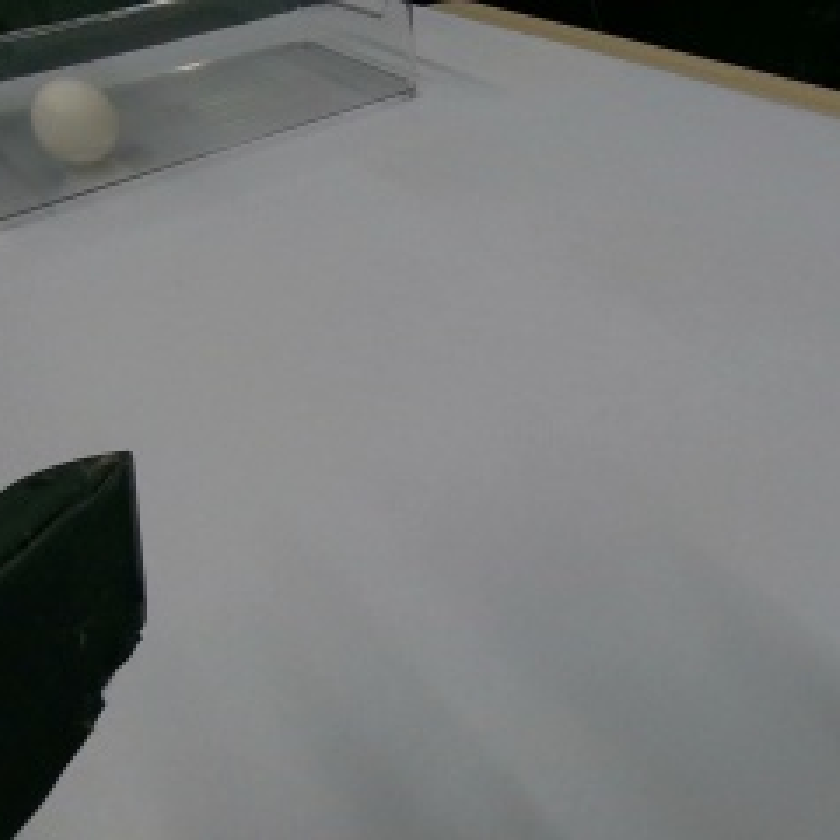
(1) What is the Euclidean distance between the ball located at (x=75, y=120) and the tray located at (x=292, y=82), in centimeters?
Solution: ~13.3 centimeters
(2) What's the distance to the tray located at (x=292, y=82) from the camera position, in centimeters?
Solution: ~44.1 centimeters
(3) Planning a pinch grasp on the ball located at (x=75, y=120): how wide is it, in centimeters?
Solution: ~3.8 centimeters
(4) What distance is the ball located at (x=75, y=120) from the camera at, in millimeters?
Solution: ~357 millimeters
